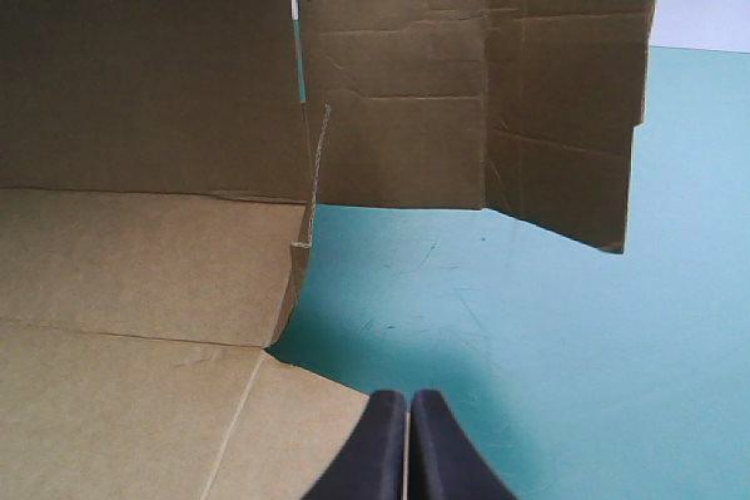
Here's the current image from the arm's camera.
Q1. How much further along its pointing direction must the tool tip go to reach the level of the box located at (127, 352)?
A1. I'd say 0.200 m.

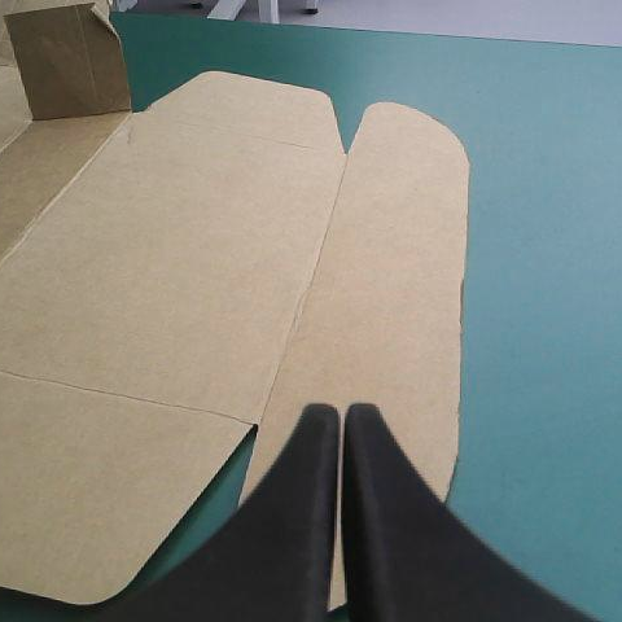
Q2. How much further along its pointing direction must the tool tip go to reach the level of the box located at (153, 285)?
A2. I'd say 0.266 m.

